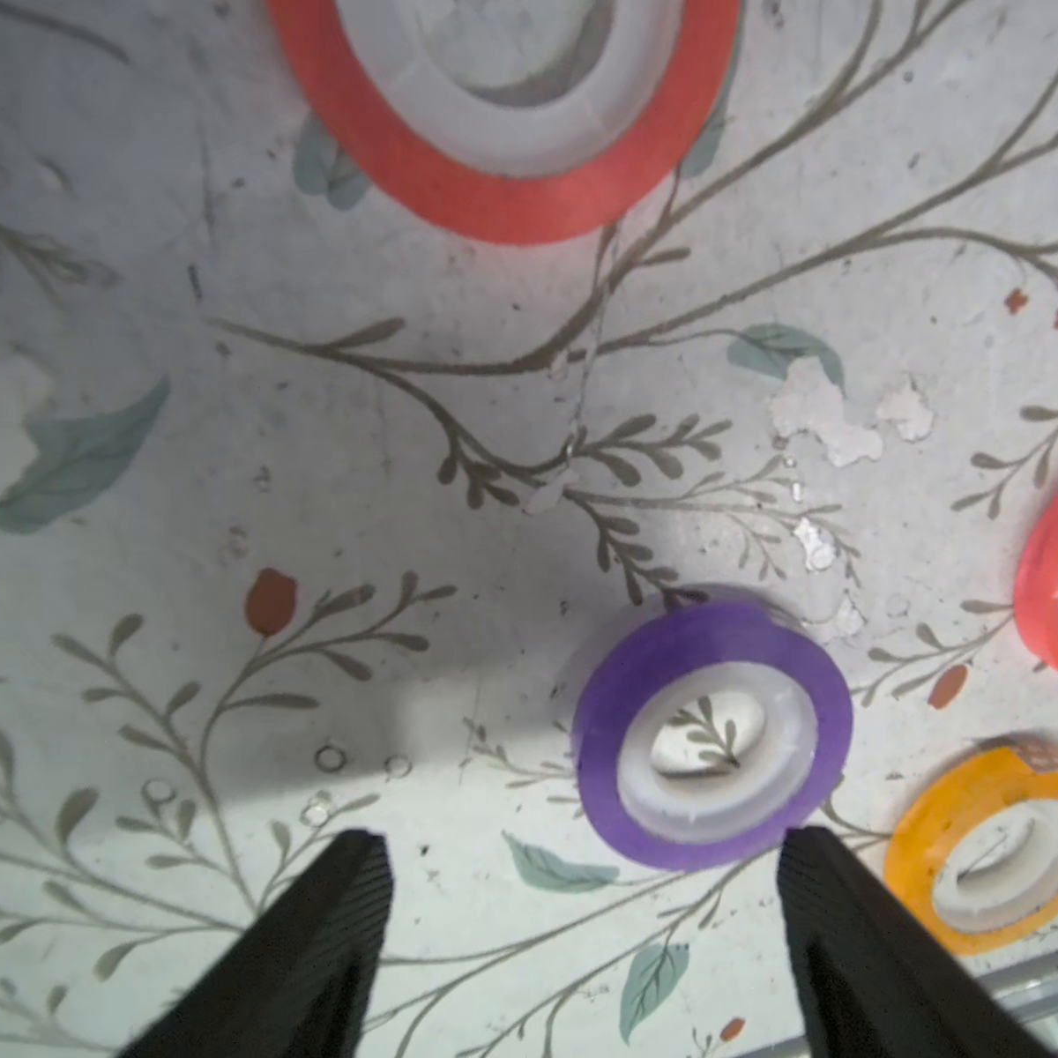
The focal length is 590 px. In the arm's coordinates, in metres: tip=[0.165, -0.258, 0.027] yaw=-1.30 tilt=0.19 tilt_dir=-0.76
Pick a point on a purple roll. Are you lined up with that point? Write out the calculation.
Purple roll: at (712, 733)
Spot straight below the gripper: (584, 771)
Gap right in the image ≈ 0.026 m
Gap up in the image ≈ 0.003 m
Image right, in the arm's axes = (cos(yaw), sin(yaw)) = (cos(-1.30), sin(-1.30)) = (0.267, -0.964)
Image up, in the arm's axes = (-sin(yaw), cos(yaw)) = (0.964, 0.267)
Move = gap right * image right + gap up * image up = 0.026 * (0.267, -0.964) + 0.003 * (0.964, 0.267) = (0.010, -0.024) m
New position = tip + move = (0.165, -0.258) + (0.010, -0.024) = (0.175, -0.282) m
Length of the move = sqrt(0.010^2 + (-0.024)^2) = 0.026 m
Lined up (within 0.02 m)? 0.026 >= 0.02, so no
